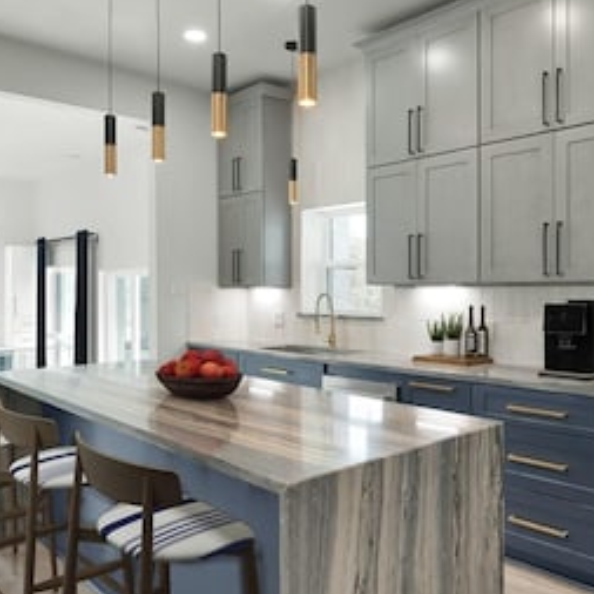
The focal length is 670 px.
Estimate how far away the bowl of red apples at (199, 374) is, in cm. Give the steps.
Edge pixels: (155, 371), (242, 376)
Physical span ≈ 34.0 cm
Apparent span = √((242 − 155)² + (376 − 371)²) = 87 px
Distance = focal length × physical span ÷ apparent span = 670 × 34.0 ÷ 87 = 261.8 cm
